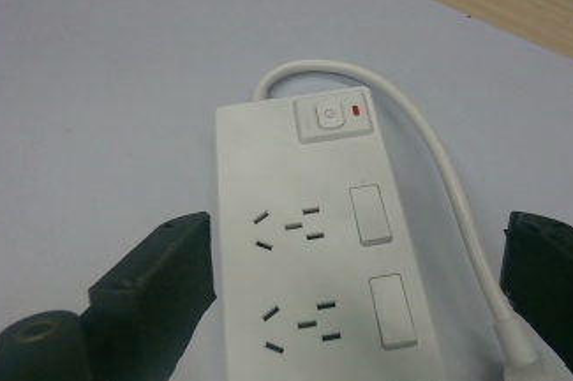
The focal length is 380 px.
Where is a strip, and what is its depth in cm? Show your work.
Location: (319, 290)
Edge pixels: (223, 265), (413, 253)
Size in the image = √((413 - 223)² + (265 - 253)²) = 190 px
Physical size ≈ 8.3 cm
Depth = focal length × physical size / size in the image = 380 × 8.3 / 190 = 16.6 cm
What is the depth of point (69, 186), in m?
0.22
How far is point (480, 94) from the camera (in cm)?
23.5
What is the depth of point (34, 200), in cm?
21.3
